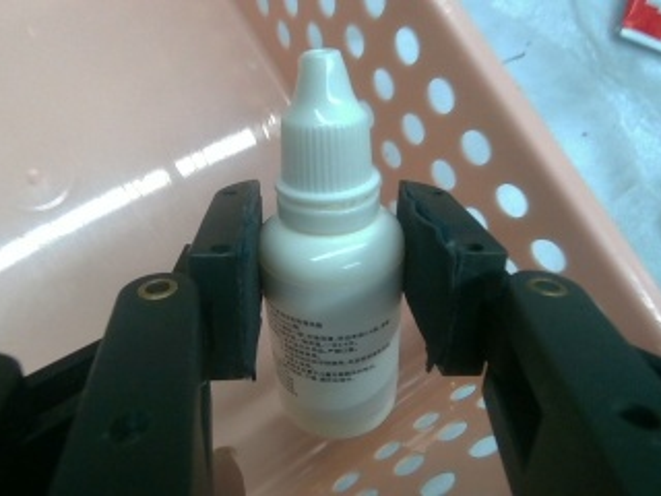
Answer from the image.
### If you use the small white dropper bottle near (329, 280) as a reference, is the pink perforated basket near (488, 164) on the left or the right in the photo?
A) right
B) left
A)

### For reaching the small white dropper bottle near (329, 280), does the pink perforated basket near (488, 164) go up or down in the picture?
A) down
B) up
A)

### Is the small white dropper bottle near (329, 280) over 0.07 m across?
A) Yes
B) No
B)

